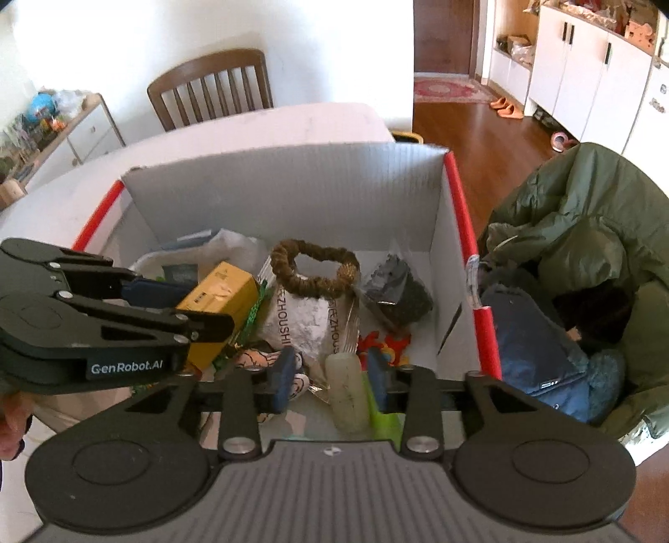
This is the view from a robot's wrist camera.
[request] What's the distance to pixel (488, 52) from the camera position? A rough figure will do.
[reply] The depth is 75 in.
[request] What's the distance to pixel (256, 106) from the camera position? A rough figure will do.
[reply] The depth is 39 in.
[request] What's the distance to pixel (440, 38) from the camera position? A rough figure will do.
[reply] The depth is 78 in.
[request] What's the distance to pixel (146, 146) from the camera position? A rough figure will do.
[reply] The depth is 19 in.
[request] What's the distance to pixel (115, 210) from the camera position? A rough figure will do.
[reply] The depth is 9 in.
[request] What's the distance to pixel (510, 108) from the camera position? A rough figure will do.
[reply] The depth is 71 in.
